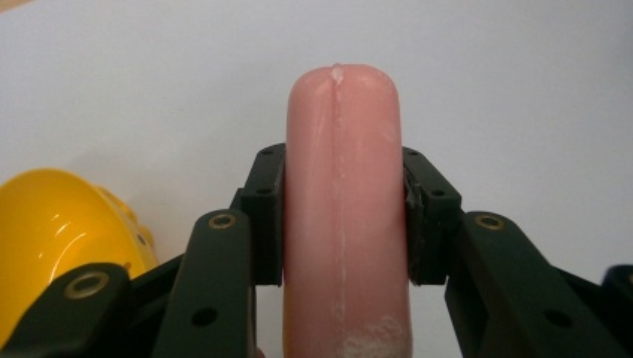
Point 206,41 has a depth from the camera of 24.5 centimetres.
Relative to the camera, point 532,115 sits at a depth of 23.5 centimetres.
The 3D distance between point 148,167 and point 532,115 comes to 26.9 centimetres.
The camera depth at point 103,230 is 16.6 centimetres.
The actual distance between point 26,139 and point 593,188 is close to 37.5 centimetres.
The photo places point 148,167 at a depth of 20.6 centimetres.
The camera is separated from point 593,188 by 21.6 centimetres.
